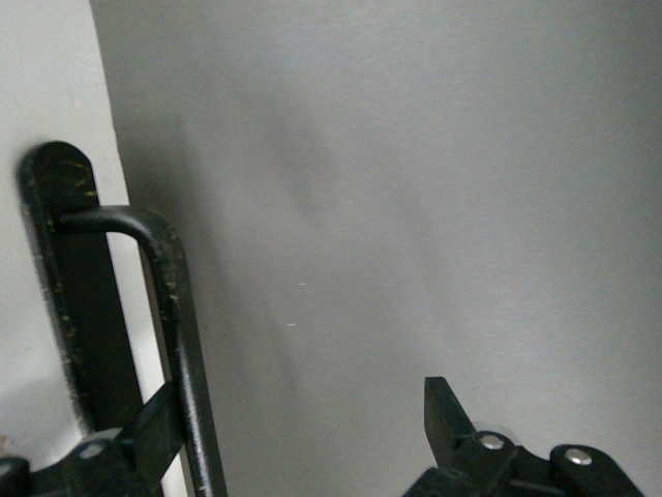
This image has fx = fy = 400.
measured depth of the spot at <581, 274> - 0.273 metres
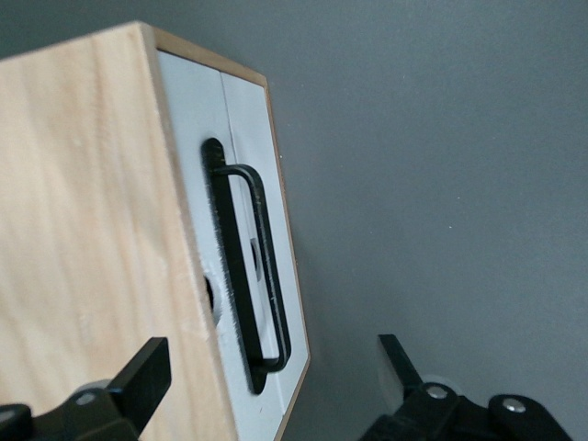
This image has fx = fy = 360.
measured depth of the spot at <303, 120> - 0.391 metres
